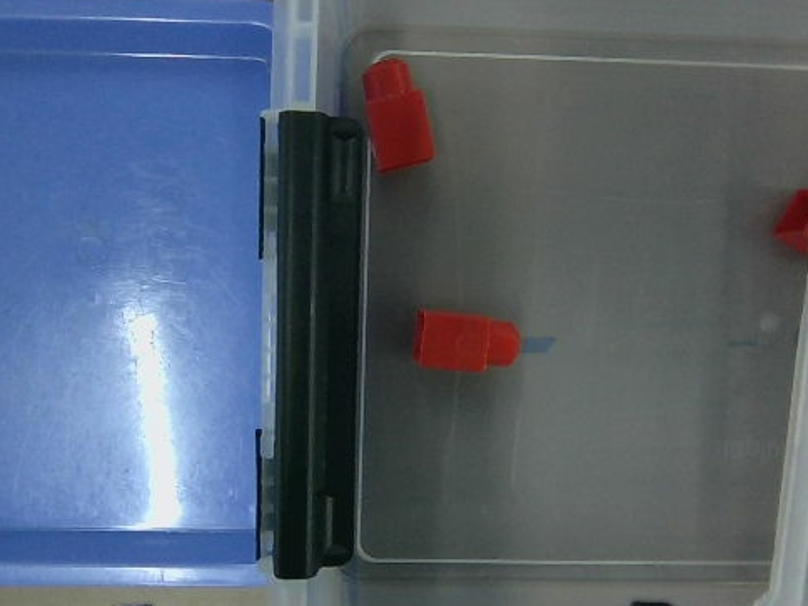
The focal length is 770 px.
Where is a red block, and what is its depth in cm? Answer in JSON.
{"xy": [459, 343], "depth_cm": 43.3}
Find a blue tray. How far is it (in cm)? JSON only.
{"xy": [49, 151], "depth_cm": 44.9}
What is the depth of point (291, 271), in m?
0.291
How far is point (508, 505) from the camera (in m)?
0.483
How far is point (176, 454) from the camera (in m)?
0.473
